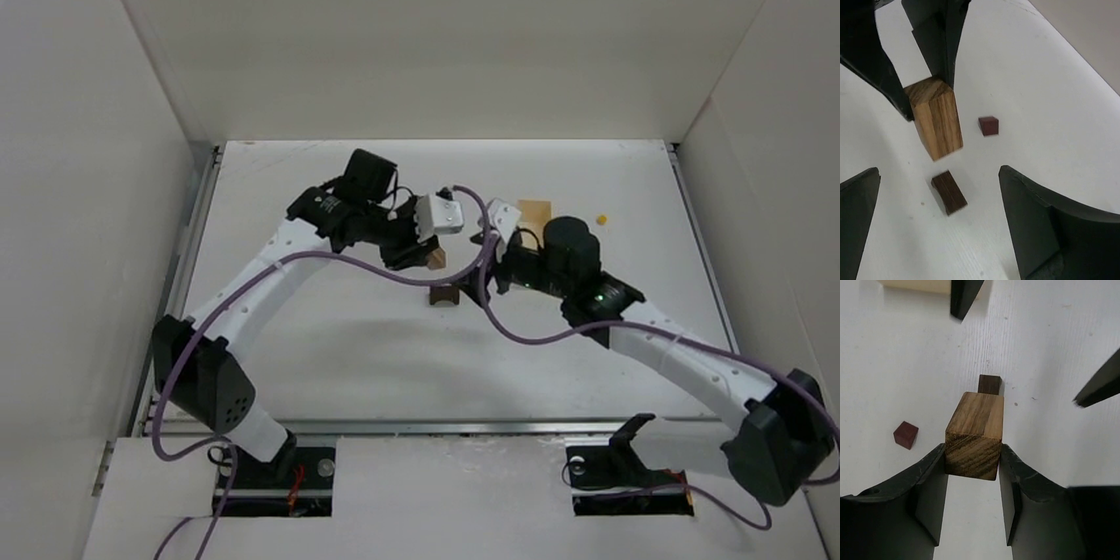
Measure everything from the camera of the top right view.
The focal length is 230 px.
Along the gripper's pointing direction, would the red cube at x=988, y=125 lie beyond a 5 inches advance?
[a] Yes
[b] No
[a]
what's the forward distance to the held block at x=936, y=119 from the fingertips along the approach axis
[a] 3.1 inches
[b] 5.9 inches
[c] 1.6 inches
[d] 0.8 inches
[c]
Determine if the red cube at x=988, y=125 is positioned left of the end effector.
[a] No
[b] Yes
[a]
Give the straight-line distance between the dark block at x=949, y=192 and the tool tip.
[a] 7.9 inches
[b] 3.7 inches
[a]
Relative to the gripper, how far over to the left or right is the held block at x=936, y=119 (inches)?
0.1 inches left.
